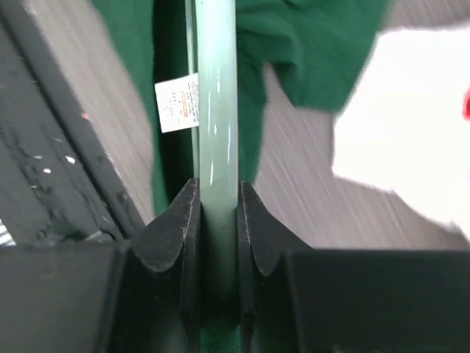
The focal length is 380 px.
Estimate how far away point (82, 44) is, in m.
0.438
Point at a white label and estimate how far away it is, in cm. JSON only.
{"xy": [176, 95], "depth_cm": 17.7}
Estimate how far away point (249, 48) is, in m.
0.460
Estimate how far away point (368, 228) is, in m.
0.504
